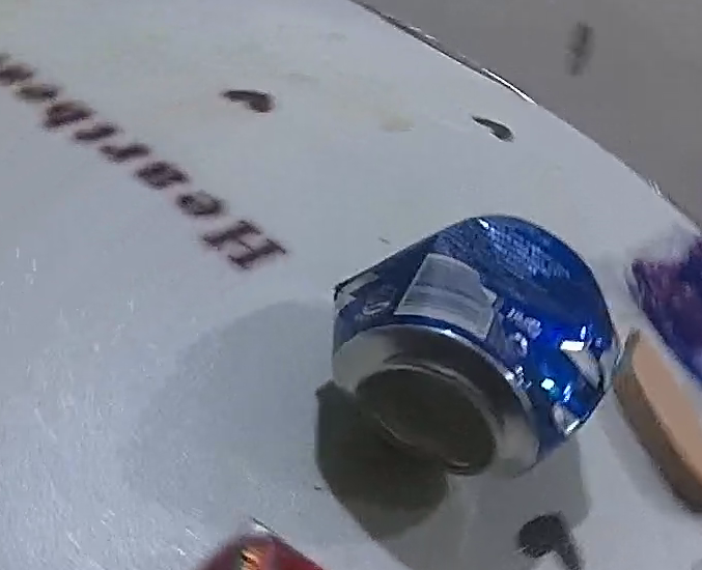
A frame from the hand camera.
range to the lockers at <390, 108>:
Lockers not found.
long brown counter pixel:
Long brown counter not found.
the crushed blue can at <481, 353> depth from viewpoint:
211 millimetres.
